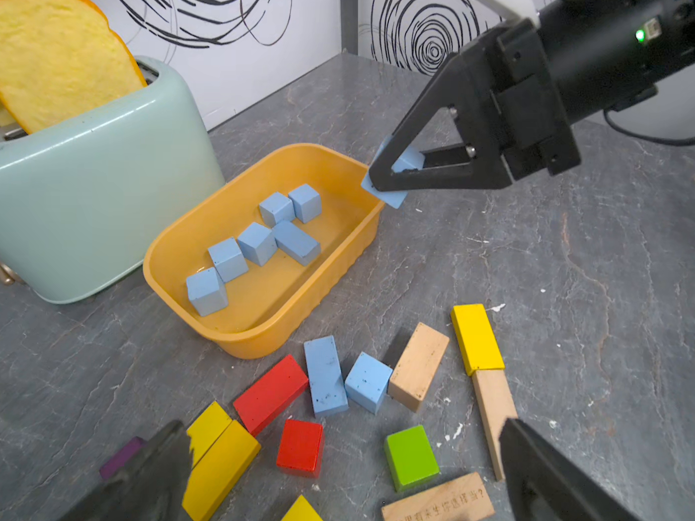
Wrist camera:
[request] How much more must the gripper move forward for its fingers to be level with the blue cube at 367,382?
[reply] 130 mm
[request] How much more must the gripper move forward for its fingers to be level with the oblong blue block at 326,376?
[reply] 146 mm
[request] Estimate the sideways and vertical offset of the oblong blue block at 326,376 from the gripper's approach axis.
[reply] 16 mm left, 144 mm down
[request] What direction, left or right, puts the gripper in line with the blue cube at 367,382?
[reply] right
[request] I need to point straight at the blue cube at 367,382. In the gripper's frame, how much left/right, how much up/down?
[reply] 19 mm right, 133 mm down
